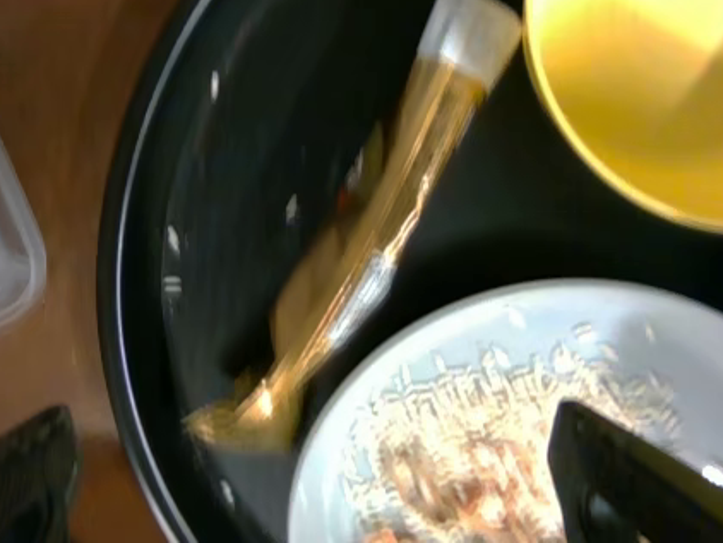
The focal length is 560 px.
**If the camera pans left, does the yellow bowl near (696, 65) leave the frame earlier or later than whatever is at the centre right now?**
Earlier

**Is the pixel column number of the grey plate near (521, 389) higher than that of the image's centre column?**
Yes

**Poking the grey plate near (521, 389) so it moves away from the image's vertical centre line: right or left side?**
Left

